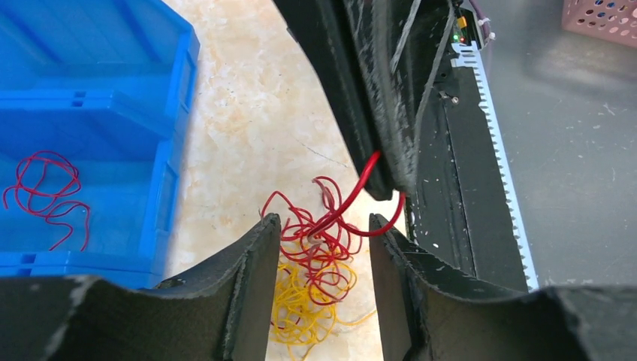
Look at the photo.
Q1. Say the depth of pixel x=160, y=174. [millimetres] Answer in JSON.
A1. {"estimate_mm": 334}

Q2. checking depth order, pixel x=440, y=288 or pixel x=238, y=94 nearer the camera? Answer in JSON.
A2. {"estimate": "pixel x=440, y=288"}

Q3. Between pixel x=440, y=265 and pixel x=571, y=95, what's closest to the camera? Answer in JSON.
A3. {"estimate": "pixel x=440, y=265"}

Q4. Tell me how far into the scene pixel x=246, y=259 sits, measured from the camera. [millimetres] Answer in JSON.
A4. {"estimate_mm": 91}

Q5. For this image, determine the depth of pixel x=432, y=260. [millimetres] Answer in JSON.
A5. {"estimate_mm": 93}

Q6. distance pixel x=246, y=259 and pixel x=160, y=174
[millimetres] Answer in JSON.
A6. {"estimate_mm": 285}

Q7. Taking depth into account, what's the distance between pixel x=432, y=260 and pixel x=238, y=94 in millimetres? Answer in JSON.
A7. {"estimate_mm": 400}

